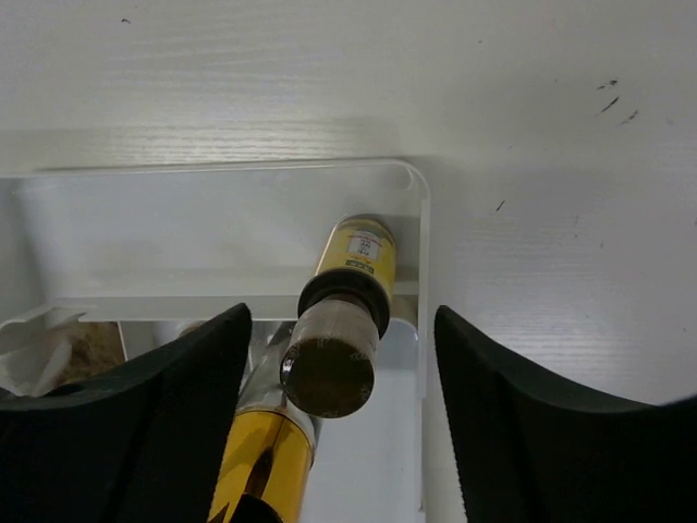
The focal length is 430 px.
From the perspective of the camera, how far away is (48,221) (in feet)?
0.914

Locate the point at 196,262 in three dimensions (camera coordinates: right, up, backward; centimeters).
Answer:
(-10.5, -0.2, -27.8)

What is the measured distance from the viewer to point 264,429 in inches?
6.36

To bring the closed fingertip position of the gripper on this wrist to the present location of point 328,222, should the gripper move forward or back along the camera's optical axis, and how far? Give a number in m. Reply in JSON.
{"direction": "forward", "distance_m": 0.116}

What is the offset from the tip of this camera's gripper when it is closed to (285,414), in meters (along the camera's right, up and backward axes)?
(-0.023, -0.043, -0.020)

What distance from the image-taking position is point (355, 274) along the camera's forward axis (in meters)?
0.166

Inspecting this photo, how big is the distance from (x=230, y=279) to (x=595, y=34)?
0.841 feet

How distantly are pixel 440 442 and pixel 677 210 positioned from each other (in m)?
0.212

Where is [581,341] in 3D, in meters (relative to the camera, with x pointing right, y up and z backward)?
(0.145, -0.054, -0.276)

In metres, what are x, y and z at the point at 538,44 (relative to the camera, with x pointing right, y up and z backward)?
(0.099, 0.117, -0.232)

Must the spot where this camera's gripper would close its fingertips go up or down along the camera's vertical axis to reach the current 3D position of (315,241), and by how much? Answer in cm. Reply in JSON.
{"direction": "up", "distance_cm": 3.0}

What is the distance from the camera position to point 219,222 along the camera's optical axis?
27.0 centimetres

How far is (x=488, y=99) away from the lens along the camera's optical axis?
241 mm

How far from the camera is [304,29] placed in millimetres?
238

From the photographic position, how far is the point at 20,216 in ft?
0.907

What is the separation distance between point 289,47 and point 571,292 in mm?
225

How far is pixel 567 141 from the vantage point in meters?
0.244

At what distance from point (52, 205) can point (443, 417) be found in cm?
29.8

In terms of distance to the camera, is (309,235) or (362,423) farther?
(362,423)

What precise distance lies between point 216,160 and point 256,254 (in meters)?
0.063

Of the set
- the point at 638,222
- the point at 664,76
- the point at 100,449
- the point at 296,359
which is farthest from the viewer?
the point at 638,222

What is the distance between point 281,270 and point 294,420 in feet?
0.402

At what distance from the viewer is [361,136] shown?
0.825 feet

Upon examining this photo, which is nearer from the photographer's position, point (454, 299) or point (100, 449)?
point (100, 449)

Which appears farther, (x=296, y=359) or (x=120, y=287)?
(x=120, y=287)

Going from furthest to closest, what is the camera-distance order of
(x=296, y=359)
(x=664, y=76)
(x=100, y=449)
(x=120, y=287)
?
(x=120, y=287), (x=664, y=76), (x=296, y=359), (x=100, y=449)

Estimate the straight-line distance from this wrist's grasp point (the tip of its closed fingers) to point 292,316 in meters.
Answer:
0.140
